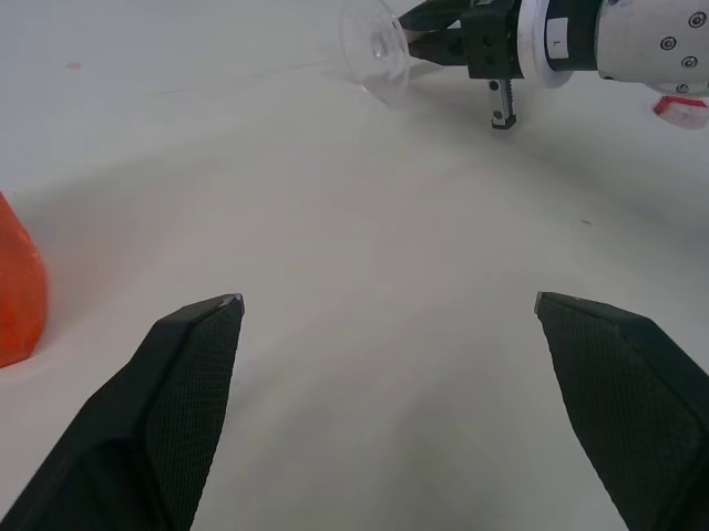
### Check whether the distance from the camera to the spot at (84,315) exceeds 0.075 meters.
yes

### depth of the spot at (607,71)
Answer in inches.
roughly 8.7 inches

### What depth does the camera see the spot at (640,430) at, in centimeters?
roughly 6.7 centimeters

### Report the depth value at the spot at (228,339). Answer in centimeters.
roughly 9.3 centimeters

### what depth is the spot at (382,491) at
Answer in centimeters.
roughly 13.0 centimeters

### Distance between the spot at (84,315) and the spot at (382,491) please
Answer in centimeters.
roughly 12.5 centimeters

